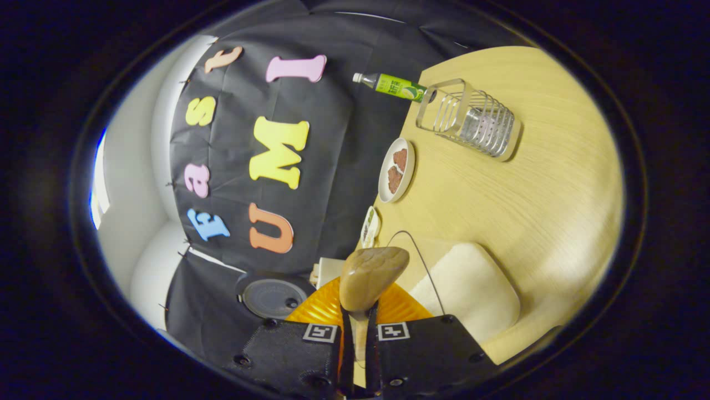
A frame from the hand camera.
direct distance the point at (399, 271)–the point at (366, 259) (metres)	0.02
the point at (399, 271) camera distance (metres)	0.08
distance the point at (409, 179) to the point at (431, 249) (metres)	0.23
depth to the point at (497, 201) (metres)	0.18
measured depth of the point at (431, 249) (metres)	0.30
